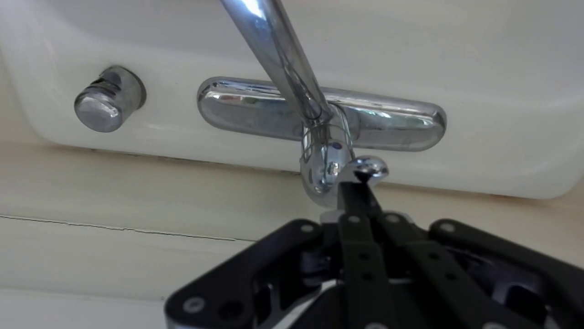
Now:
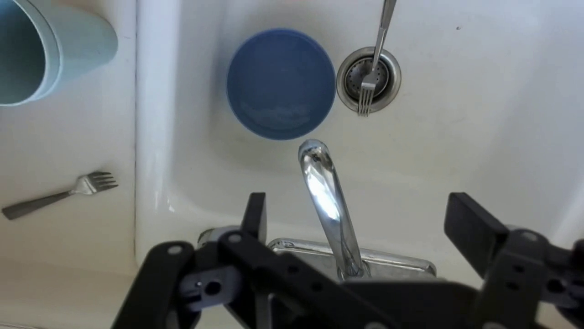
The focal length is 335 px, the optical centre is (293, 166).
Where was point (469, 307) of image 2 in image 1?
on the gripper
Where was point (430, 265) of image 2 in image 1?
[438, 111]
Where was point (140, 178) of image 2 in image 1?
out of view
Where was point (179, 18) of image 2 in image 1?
out of view
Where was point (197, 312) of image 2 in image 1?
on the gripper
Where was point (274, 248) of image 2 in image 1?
[209, 93]
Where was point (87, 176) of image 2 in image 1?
out of view
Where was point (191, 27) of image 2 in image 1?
out of view
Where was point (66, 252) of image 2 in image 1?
out of view
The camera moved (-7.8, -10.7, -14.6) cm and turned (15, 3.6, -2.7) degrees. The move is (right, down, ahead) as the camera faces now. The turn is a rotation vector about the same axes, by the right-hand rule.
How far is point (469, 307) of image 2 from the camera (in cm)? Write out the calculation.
In image 1: it moves with the camera, so can't triangulate
Estimated depth ~ 8.5 cm
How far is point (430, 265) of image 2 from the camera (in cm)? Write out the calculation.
In image 1: (438, 111)
Lens distortion: small
Without the rotation = (438, 111) rotated by (-15, -3.6, 2.7) degrees = (413, 206)
Parallax in y = 206 - 265 = -59 px
Pixels from centre = 206 - 166 = 40 px
Depth = (focal length * move down - pixels from centre * move ahead) / parallax = (335 * (-10.7) - 40 * (-14.6)) / (-59) = (-3584.5 - (-584)) / (-59) = -3000.5 / (-59) = 50.9 cm
